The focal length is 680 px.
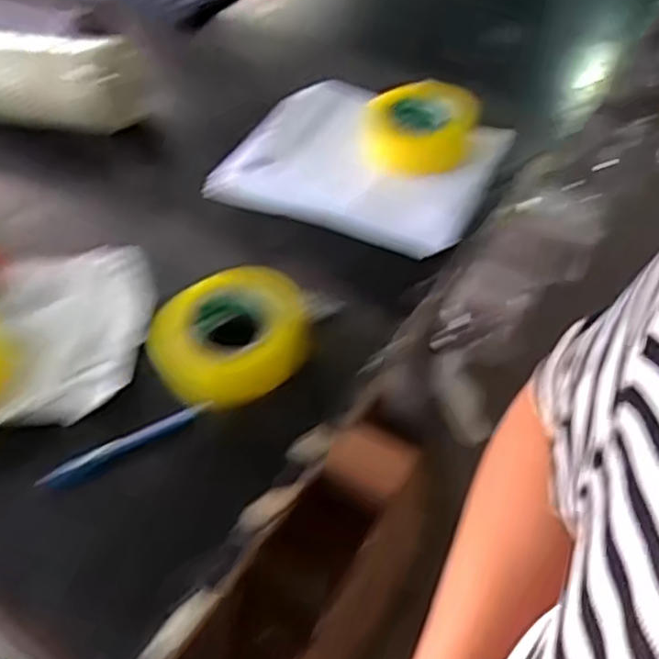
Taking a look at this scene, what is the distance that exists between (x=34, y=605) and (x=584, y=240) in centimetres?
133.7

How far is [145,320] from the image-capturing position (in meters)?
0.716

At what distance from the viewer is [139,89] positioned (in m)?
0.992

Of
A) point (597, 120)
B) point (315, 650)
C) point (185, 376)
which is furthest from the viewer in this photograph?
point (597, 120)

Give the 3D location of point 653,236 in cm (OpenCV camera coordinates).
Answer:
(76.4, -22.0, 150.9)

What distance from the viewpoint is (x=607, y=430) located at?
251 millimetres

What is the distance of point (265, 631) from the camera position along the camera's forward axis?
123.9 centimetres

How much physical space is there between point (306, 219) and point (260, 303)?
0.170 m

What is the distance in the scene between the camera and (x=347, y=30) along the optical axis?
4.625 feet

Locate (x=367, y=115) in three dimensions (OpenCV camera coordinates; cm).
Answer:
(4.9, -26.7, 83.2)

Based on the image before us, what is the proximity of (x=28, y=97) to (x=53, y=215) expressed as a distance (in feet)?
0.519

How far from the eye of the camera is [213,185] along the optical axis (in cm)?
85.2

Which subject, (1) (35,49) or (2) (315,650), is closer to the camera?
(1) (35,49)

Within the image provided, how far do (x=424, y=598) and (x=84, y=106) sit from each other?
3.017 ft

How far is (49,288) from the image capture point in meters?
0.740

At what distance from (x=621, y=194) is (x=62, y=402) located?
1232 mm

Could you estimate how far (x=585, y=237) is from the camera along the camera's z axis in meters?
1.542

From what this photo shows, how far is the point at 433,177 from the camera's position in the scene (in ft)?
2.748

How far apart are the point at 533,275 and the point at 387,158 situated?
29.90 inches

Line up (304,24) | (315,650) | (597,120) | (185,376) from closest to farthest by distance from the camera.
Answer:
(185,376) → (315,650) → (304,24) → (597,120)

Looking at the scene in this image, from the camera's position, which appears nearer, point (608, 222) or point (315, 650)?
point (315, 650)

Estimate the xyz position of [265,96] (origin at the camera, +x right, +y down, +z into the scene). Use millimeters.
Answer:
(-133, -502, 1463)

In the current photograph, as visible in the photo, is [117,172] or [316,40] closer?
[117,172]
